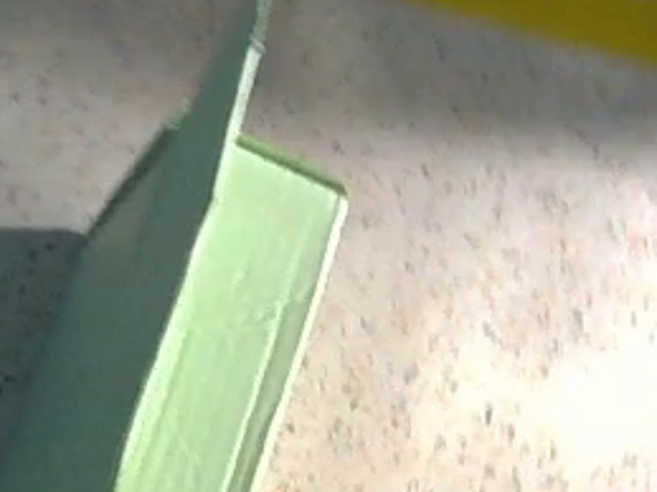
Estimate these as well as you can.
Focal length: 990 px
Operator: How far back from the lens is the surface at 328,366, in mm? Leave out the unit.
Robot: 312
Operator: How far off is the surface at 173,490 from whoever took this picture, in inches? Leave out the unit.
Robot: 7.2
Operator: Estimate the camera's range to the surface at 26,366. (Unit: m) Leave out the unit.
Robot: 0.277
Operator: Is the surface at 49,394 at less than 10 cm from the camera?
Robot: No.
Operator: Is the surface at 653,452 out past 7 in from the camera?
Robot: Yes.
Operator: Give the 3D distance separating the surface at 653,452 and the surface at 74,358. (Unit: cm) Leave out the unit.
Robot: 20.8
